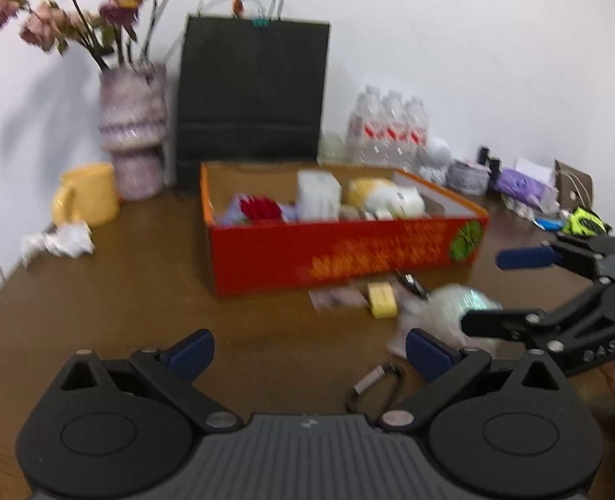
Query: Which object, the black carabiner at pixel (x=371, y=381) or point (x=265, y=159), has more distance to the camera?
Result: It would be point (x=265, y=159).
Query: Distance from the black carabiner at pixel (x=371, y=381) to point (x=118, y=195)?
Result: Best guess: 50.7 cm.
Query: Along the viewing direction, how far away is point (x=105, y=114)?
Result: Roughly 38.6 cm from the viewpoint.
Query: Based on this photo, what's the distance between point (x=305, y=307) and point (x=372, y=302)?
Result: approx 5.9 cm
